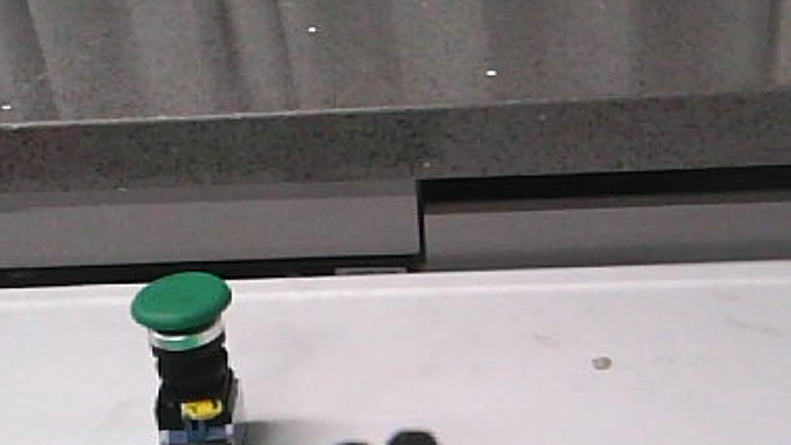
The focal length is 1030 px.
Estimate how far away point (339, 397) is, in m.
0.46
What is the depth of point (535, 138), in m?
0.51
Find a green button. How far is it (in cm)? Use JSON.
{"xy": [182, 301], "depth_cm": 39.0}
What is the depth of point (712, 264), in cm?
54.1
